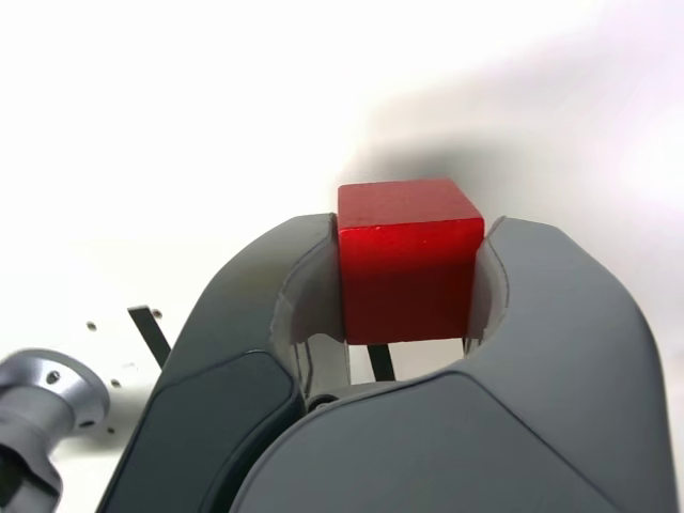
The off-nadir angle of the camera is 28°.
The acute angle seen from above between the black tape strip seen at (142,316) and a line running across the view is 76°.
